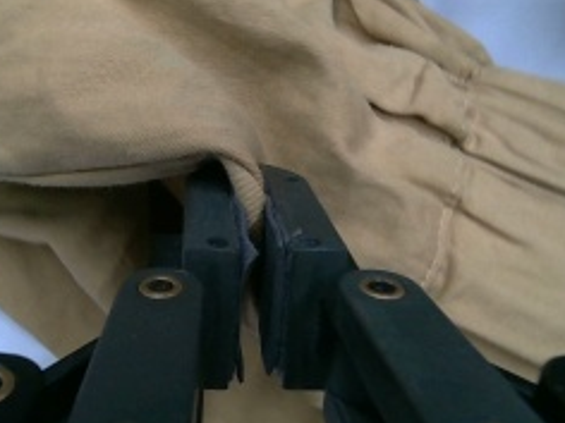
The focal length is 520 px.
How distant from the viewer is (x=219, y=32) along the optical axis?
0.371ft

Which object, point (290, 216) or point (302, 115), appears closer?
point (290, 216)

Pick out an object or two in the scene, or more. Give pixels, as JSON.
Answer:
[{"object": "garment", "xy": [175, 58]}]

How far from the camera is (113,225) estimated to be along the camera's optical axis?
0.11 meters

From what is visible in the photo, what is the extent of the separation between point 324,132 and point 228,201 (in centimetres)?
5.5

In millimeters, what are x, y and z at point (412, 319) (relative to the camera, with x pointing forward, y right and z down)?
(69, 16, 14)

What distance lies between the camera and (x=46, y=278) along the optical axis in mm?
129

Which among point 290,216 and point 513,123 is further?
point 513,123

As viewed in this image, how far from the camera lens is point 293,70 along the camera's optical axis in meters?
0.12

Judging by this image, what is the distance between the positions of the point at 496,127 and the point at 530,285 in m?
0.06

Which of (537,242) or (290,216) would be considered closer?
(290,216)

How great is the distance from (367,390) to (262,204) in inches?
1.52

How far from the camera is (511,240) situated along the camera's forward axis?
166mm

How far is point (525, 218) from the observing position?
0.17 metres

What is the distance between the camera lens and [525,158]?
0.609ft

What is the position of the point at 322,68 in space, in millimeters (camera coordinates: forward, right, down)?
(127, 9, -35)

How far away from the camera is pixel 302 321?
0.08m

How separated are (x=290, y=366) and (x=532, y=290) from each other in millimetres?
99
